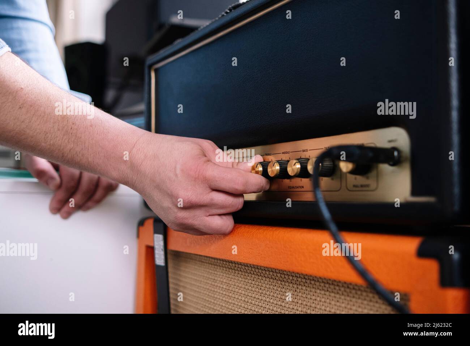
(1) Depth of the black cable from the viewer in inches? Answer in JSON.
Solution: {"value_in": 17.6}
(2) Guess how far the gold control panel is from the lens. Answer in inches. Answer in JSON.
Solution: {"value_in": 21.0}
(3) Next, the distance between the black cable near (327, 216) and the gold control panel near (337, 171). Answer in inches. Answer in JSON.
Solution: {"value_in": 3.8}
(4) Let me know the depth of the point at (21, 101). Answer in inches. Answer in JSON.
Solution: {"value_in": 22.4}
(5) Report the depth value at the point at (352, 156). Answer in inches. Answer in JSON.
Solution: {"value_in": 18.9}
